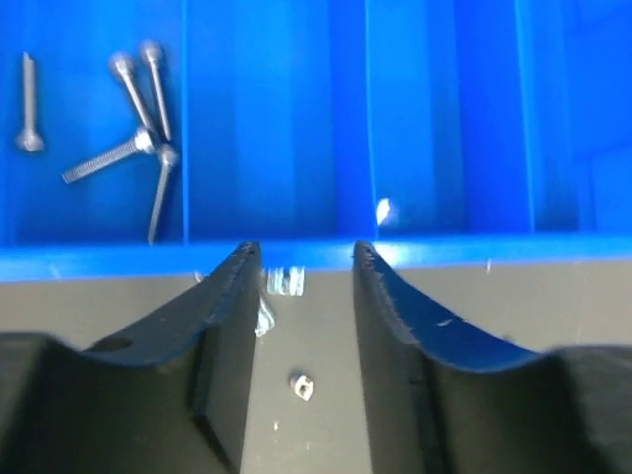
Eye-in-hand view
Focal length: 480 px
If you crop this photo from the bottom edge upward, is the small nut at (302, 385) the last of the two to be cut away, compared with the screw at (142, 144)?
1: no
2: yes

1

If the screw at (142, 144) slid into the small nut at (302, 385), which way would the small nut at (302, 385) get knocked from the camera's view, left or right?
1: left
2: right

2

If a flashlight at the screw at (142, 144) were aimed straight at the small nut at (302, 385), which way across the photo would its beam point, left or right?
1: right
2: left

1

Which half, bottom or top, does the blue tray at (439, 78) occupy after the frame is given a three-quarter turn anticlockwise?
1: bottom
2: top

1

If this photo were rotated 180 degrees, which would then sit nearer the top edge, the screw at (142, 144) or the small nut at (302, 385)?
1: the screw
2: the small nut

2

